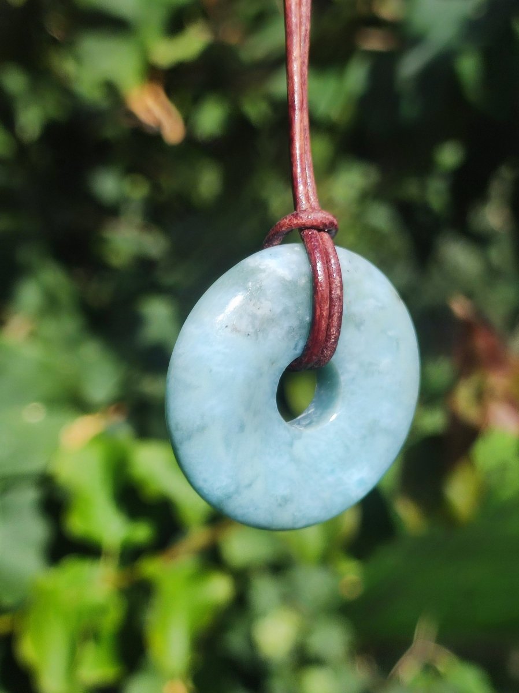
What's the distance to the surface at (441,60) from the camera position, in cm?
14.5
What distance separates the surface at (288,306) from the camera, in cm?
10.1
What's the spatial distance between the leather cord knot at (301,224) and the pendant at (249,381), in cm?
1.9
whats closer to the camera the surface at (386,390) or the surface at (60,585)
surface at (386,390)
Distance of the pendant at (249,381) from the lens, in cm?
10.0
From where this photo was taken, how far away is the leather cord knot at (301,224), in cm?
10.2
